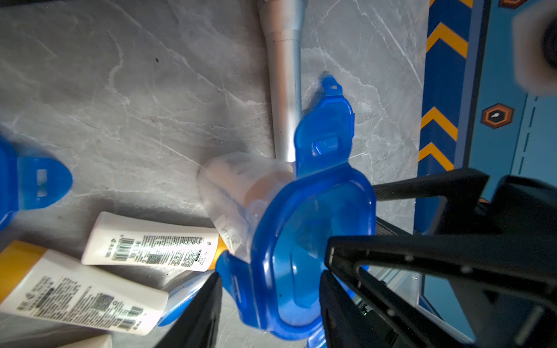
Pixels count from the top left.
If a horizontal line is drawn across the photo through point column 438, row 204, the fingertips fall below it.
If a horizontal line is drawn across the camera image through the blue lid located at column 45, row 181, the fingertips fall below it.
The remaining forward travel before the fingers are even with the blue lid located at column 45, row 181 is 2.3 in.
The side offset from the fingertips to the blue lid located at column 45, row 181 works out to 6.3 in to the left.
